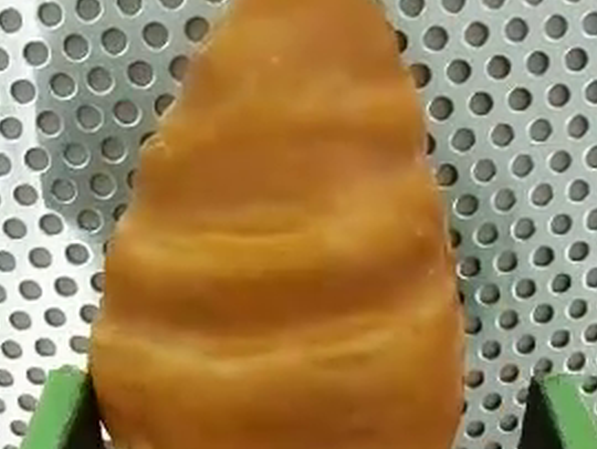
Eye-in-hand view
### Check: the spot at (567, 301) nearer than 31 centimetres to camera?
yes

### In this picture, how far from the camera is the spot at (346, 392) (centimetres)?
I'd estimate 12.2 centimetres.

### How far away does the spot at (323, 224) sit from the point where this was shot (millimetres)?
Somewhere near 121 millimetres.

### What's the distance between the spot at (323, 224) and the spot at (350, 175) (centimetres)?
About 0.8 centimetres.

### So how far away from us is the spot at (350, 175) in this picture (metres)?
I'd say 0.121 metres.

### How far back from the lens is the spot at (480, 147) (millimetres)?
157 millimetres, roughly.

